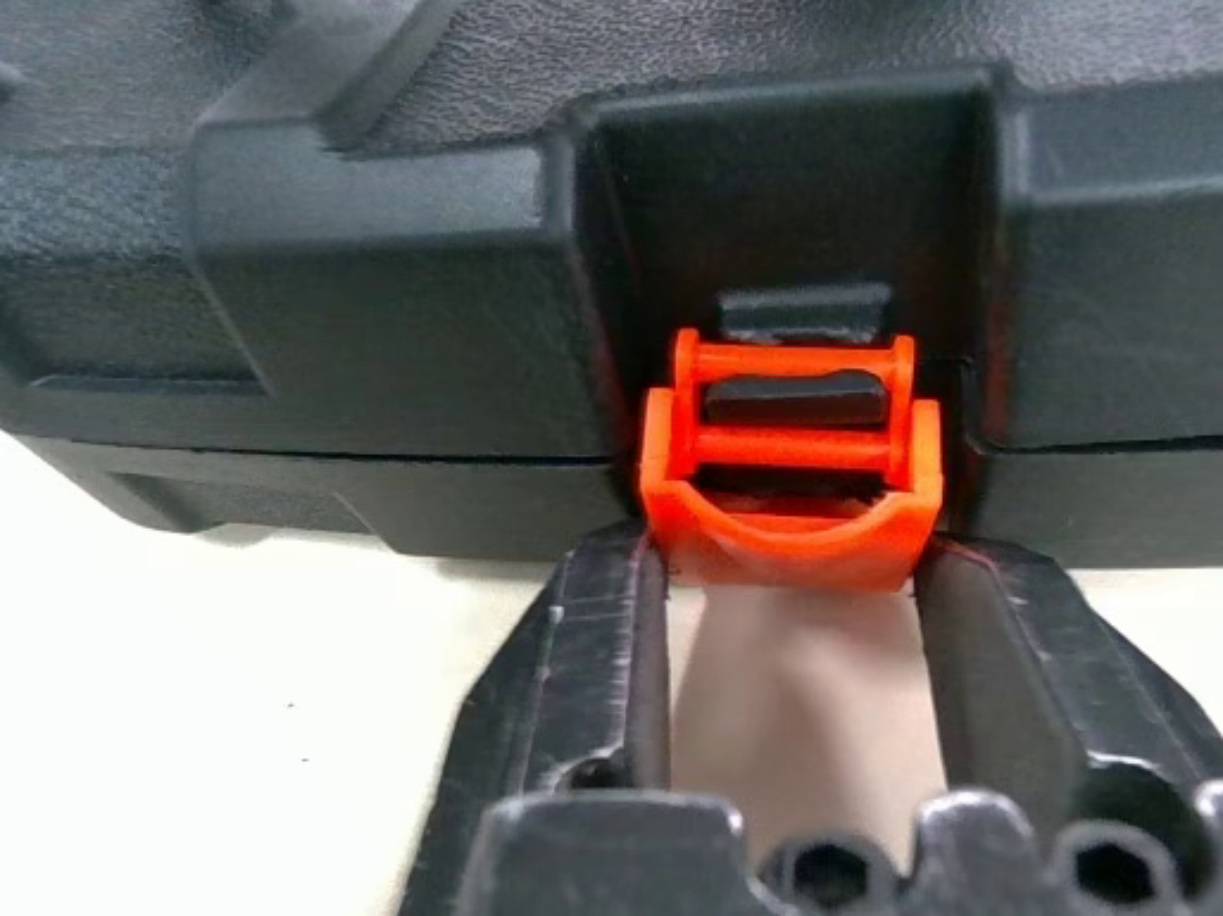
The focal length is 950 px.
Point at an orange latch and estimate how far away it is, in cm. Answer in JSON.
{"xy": [719, 536], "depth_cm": 8.7}
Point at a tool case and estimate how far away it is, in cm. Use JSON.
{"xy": [353, 239], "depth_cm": 7.6}
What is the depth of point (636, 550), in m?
0.089
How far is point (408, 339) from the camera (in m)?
0.083
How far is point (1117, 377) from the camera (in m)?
0.077
